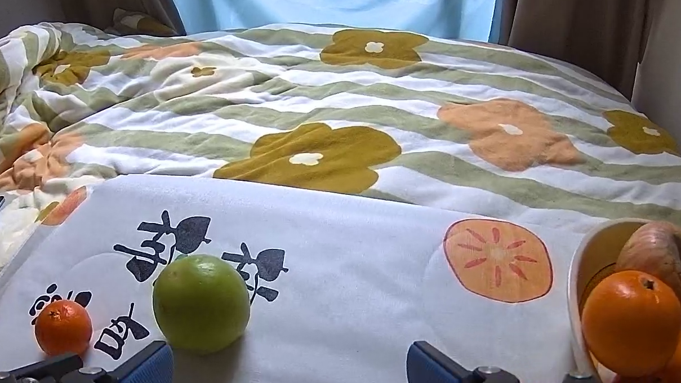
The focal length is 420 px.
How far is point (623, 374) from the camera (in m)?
0.148
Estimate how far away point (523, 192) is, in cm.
58.5
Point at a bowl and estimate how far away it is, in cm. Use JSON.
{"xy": [595, 255], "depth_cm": 22.3}
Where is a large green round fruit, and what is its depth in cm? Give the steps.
Location: (201, 299)
Edge pixels: (201, 255), (201, 353)
Size in the image = 353 − 255 = 98 px
True size ≈ 5.2 cm
Distance = focal length × true size ÷ size in the image = 420 × 5.2 ÷ 98 = 22.3 cm
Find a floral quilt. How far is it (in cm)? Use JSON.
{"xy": [457, 126], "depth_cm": 71.8}
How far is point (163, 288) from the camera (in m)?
0.213
